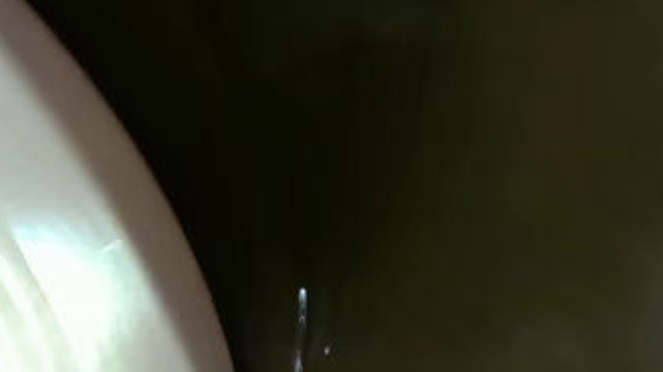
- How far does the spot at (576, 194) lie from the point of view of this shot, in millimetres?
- 82 mm
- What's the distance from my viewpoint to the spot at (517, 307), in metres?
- 0.089 m
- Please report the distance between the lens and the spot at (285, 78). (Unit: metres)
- 0.084 m
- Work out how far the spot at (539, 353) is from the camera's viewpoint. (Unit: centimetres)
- 9.1 cm
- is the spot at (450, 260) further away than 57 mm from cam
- Yes
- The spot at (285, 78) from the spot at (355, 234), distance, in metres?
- 0.023 m
